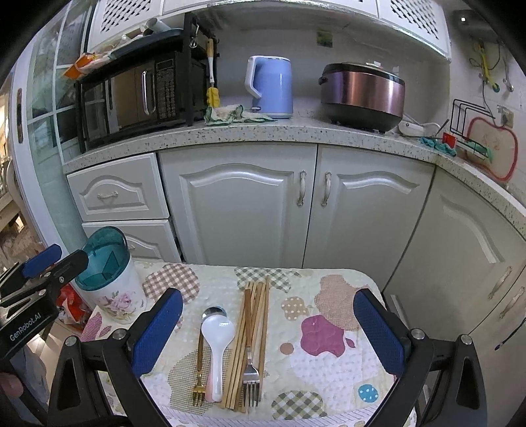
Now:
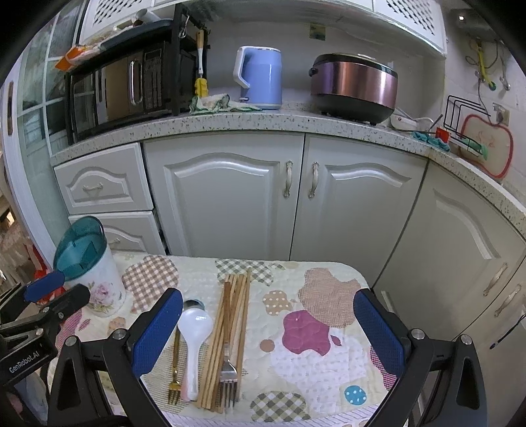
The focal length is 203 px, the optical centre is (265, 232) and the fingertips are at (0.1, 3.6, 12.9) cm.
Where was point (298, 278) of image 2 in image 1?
[313, 284]
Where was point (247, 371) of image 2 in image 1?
[268, 372]
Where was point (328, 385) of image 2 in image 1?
[343, 384]
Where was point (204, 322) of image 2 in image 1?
[227, 328]
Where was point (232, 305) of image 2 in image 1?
[252, 311]
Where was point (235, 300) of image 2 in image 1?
[255, 306]
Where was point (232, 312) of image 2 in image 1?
[253, 317]
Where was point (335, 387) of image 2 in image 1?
[349, 386]
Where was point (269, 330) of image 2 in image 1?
[287, 334]
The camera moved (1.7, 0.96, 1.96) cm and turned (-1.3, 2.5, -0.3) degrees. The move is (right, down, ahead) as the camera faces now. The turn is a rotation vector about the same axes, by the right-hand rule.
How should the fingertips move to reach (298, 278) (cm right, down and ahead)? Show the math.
Match in image 1: (313, 284)
Lens distortion: small
Without the rotation = (313, 284) rotated by (1.3, -2.5, 0.3) degrees = (303, 279)
Disparity in x = 303 - 298 = 5 px, too small to triangulate
Depth ≈ 36.2 cm
Right of the camera ≈ 6.0 cm
Down from the camera ≈ 8.4 cm
Offset = (right, down, depth) - fingertips = (6.0, 8.4, 36.2) - (0.1, 3.6, 12.9) = (5.9, 4.8, 23.3) cm
Between the fingers? no
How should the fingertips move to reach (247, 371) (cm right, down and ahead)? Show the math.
Match in image 1: (268, 372)
Lens distortion: too large to triangulate
Depth ≈ 22.4 cm
Right of the camera ≈ -2.4 cm
Down from the camera ≈ 18.5 cm
Offset = (right, down, depth) - fingertips = (-2.4, 18.5, 22.4) - (0.1, 3.6, 12.9) = (-2.5, 14.9, 9.5) cm
Between the fingers? no
